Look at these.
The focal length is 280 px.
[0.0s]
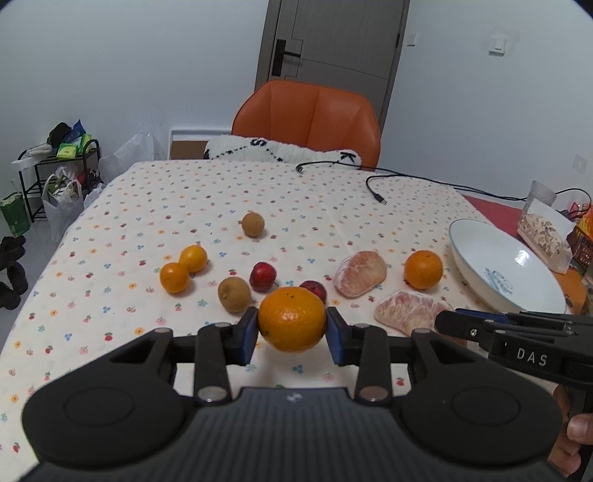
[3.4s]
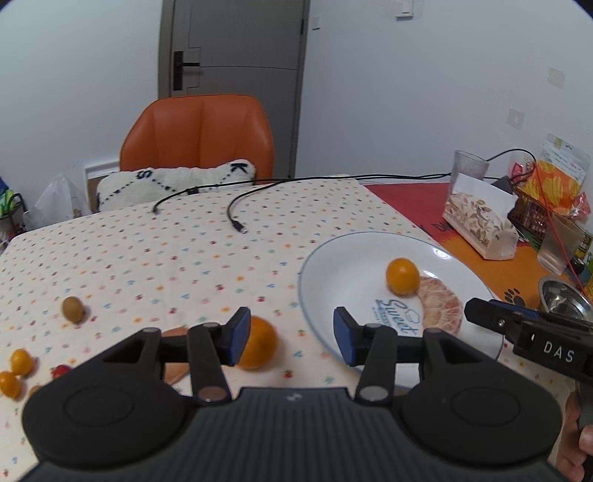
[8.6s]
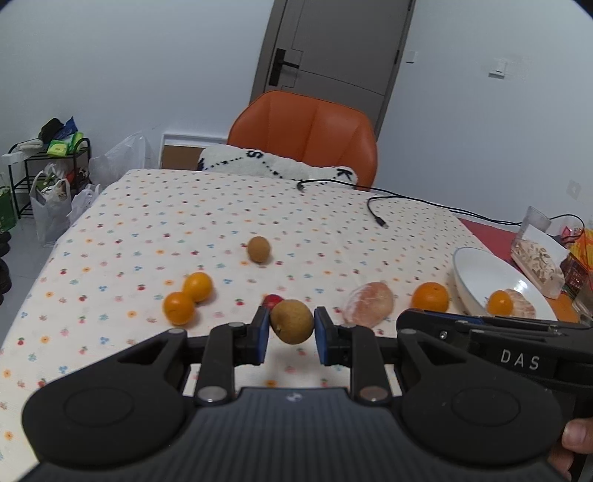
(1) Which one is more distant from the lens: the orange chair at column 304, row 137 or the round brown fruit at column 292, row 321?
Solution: The orange chair
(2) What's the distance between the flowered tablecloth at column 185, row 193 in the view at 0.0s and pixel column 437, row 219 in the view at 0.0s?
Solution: 403 millimetres
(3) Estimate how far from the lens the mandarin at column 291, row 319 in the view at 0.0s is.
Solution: 130 millimetres
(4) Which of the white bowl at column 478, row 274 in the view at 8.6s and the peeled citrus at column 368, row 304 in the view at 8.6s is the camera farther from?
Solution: The white bowl
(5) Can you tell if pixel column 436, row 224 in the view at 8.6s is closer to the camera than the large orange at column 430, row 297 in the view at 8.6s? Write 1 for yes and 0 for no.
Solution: 0
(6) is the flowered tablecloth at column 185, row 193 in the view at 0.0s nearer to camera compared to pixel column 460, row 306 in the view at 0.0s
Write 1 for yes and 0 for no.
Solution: 0
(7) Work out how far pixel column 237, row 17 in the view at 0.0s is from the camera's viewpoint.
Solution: 1141 millimetres
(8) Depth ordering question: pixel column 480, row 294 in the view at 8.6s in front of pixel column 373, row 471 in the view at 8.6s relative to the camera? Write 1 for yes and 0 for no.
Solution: 0
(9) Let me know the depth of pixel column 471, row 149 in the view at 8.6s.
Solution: 1004 millimetres
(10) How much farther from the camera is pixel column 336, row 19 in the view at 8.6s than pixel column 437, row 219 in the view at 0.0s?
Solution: 798 millimetres
